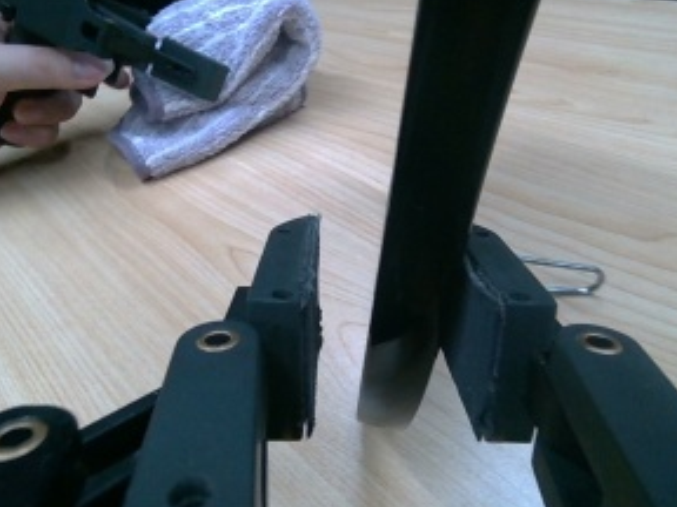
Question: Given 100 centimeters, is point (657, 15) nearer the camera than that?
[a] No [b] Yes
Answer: [b]

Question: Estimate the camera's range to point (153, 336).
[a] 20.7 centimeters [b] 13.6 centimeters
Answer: [a]

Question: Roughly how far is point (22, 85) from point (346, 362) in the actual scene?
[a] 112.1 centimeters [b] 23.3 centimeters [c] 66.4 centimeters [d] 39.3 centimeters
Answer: [b]

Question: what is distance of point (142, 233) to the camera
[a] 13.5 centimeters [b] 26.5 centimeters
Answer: [b]

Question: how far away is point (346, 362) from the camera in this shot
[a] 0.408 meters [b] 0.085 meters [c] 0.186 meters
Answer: [c]

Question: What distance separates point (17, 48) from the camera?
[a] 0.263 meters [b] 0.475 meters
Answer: [a]

